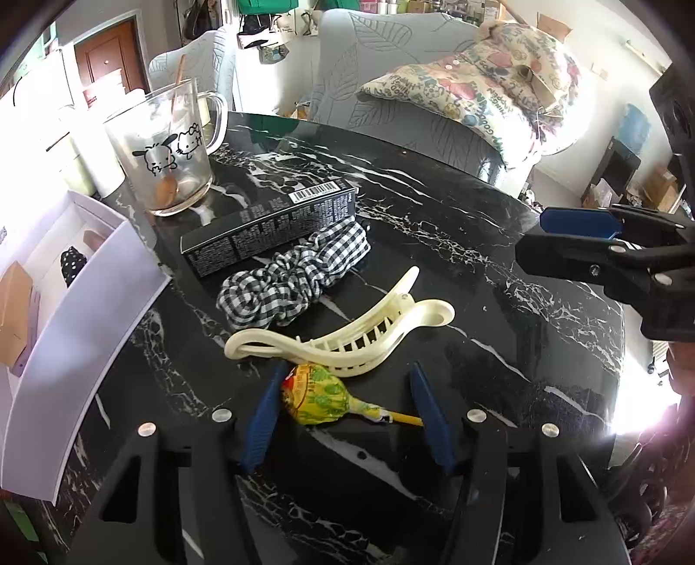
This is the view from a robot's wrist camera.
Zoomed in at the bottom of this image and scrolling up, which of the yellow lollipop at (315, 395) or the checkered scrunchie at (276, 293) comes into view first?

the yellow lollipop

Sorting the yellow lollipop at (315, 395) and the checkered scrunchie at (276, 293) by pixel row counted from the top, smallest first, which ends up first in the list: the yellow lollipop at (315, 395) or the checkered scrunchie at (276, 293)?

the checkered scrunchie

